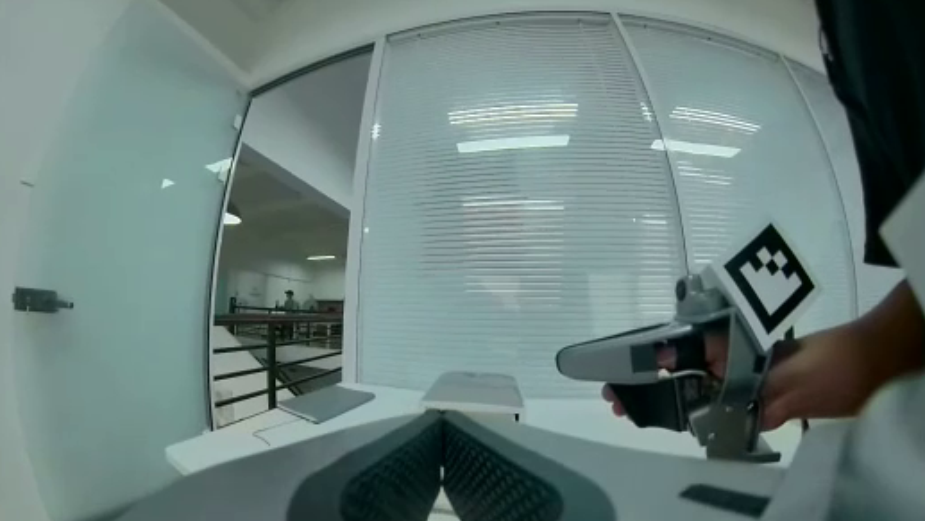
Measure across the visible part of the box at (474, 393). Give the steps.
Physical span ≈ 19.9 cm
Endpoints: (427, 388), (522, 398)
Span in pixels = √((522 - 427)² + (398 - 388)²) = 96 px
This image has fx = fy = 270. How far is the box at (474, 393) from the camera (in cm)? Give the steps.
Distance from the camera = focal length · physical span / span in pixels = 270 · 19.9 / 96 = 56.0 cm
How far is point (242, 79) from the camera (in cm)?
119.4
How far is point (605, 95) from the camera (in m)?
0.766
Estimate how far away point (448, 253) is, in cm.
84.7
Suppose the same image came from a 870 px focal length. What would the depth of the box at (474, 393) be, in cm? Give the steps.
Distance from the camera = focal length · physical span / span in pixels = 870 · 19.9 / 96 = 180.3 cm
